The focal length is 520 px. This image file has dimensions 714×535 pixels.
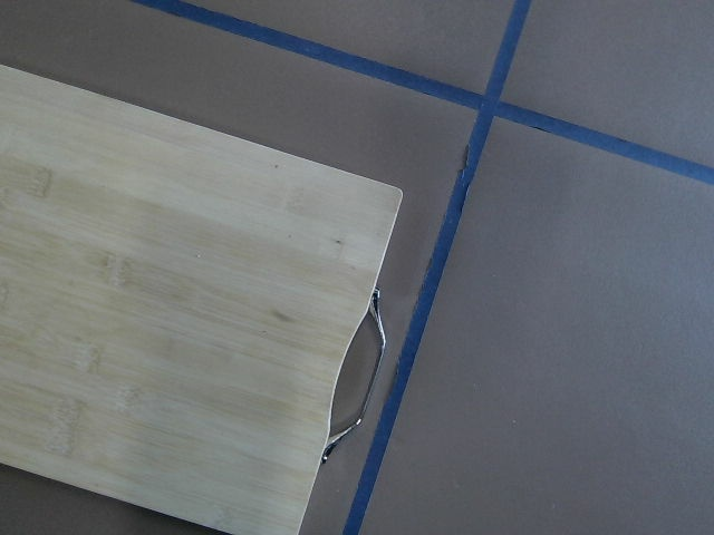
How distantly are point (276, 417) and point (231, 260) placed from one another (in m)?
0.103

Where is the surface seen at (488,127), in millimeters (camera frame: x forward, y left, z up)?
(339, -85, 91)

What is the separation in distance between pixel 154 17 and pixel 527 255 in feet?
0.952

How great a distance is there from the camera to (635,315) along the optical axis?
0.341 meters

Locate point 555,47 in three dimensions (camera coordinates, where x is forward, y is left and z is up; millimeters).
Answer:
(339, -129, 144)

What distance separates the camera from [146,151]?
12.85 inches

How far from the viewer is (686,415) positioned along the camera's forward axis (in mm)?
342

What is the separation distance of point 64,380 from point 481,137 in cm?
30.9

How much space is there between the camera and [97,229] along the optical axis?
32.4 cm

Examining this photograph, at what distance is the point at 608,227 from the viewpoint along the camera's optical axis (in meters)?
0.340

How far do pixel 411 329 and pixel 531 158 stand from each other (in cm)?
13.7

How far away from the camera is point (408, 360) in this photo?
34.0 cm

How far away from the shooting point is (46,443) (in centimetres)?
32.4

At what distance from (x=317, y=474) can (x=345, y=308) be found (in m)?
0.112

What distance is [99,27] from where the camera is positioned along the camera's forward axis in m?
0.336

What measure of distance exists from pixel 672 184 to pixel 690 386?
0.442ft

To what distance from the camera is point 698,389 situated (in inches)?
13.48

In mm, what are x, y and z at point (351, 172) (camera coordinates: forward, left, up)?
(338, 4, 61)
